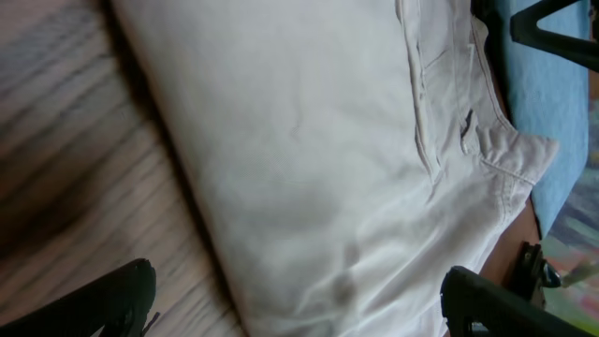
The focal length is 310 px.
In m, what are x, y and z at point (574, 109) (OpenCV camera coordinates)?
(0.420, -0.094, 0.464)

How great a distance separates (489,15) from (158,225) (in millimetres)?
339

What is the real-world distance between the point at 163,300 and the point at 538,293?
0.483 metres

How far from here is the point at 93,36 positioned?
0.110 meters

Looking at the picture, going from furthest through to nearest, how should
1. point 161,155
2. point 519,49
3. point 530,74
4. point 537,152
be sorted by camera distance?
point 530,74, point 519,49, point 537,152, point 161,155

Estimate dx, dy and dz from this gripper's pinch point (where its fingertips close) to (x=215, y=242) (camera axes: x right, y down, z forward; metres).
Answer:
(-0.036, -0.002, 0.035)

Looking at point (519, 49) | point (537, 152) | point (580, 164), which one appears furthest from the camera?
point (580, 164)

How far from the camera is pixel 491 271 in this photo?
36.6cm

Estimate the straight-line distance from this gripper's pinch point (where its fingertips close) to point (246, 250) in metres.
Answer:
0.040

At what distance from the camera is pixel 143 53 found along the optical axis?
107 millimetres

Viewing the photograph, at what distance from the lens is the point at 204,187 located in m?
0.120

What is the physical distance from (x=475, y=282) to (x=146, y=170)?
0.122m

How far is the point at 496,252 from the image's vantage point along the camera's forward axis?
372 mm

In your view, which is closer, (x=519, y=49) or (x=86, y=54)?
(x=86, y=54)

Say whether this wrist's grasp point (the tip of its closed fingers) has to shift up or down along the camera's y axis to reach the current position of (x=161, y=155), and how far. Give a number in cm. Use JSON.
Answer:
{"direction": "up", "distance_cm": 3.9}

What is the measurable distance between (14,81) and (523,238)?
1.795 ft

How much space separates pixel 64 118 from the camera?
0.106 m

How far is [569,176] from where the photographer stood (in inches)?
19.59

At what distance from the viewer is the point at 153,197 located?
4.97 inches

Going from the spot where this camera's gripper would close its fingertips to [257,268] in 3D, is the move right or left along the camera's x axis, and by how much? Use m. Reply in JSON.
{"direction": "left", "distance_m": 0.018}

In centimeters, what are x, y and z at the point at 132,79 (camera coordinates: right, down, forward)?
(-6.7, -3.6, 11.9)

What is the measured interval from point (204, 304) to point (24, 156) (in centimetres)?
9.3

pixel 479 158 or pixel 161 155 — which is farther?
pixel 479 158

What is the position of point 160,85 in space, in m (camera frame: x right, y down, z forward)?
(-0.051, -0.030, 0.110)

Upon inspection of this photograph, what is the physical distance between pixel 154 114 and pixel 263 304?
9.5 cm

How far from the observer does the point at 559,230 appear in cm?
86.7
